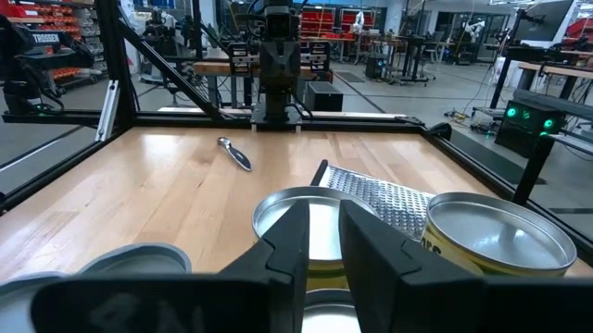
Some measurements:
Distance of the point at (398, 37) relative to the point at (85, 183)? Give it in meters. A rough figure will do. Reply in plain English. The estimated distance from the point at (398, 37) to the point at (85, 183) is 5.5 m.
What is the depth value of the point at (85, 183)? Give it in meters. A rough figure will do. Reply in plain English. The camera is separated from the point at (85, 183) by 0.5 m.
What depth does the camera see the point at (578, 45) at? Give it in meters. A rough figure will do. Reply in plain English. The distance between the lens and the point at (578, 45) is 2.8 m.
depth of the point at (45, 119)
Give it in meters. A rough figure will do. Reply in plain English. Relative to the camera, the point at (45, 119) sits at a depth of 0.7 m.
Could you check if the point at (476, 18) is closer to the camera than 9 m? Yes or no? yes
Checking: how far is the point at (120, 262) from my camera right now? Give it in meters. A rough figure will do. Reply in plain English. The distance between the camera and the point at (120, 262) comes out to 0.2 m.
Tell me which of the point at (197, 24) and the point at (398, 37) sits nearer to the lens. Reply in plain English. The point at (197, 24) and the point at (398, 37) differ in depth, and the closer of them is the point at (197, 24).
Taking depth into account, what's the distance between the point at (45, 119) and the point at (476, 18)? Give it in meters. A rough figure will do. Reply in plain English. The segment joining the point at (45, 119) and the point at (476, 18) has a length of 6.1 m.
